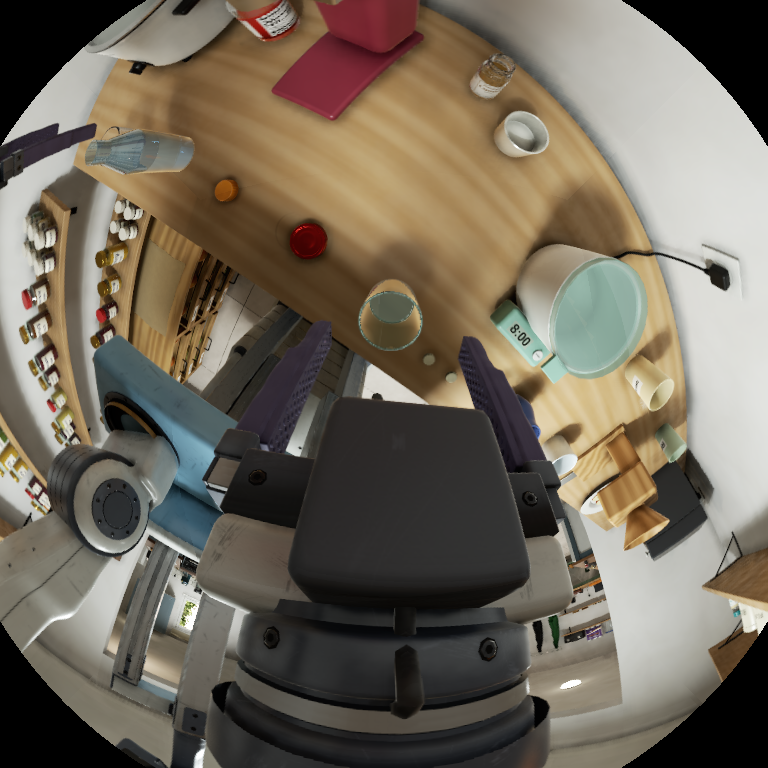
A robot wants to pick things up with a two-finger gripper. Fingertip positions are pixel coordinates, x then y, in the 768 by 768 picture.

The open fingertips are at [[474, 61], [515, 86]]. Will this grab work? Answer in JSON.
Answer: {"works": true}

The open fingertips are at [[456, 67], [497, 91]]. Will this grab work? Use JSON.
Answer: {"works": false, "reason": "slips"}

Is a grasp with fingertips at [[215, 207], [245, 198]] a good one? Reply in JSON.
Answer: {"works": false, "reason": "slips"}

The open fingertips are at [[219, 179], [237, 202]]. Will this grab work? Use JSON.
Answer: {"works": true}

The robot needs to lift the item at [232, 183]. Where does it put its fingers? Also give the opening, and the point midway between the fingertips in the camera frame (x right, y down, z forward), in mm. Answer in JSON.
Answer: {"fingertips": [[226, 207], [231, 173]], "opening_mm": 60, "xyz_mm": [-257, -320, 318]}

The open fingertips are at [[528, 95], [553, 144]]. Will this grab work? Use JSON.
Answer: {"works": false, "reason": "misses"}

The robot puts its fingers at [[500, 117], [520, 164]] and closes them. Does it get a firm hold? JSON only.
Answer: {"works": true}

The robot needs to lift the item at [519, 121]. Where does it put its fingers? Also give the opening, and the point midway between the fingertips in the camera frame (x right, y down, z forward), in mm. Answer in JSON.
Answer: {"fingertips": [[494, 118], [529, 162]], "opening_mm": 88, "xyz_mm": [192, -365, 257]}

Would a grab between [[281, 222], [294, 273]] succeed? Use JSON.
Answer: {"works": false, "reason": "slips"}

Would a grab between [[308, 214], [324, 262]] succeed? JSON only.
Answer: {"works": true}

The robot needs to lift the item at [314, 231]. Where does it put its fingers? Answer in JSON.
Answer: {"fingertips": [[302, 218], [316, 263]]}

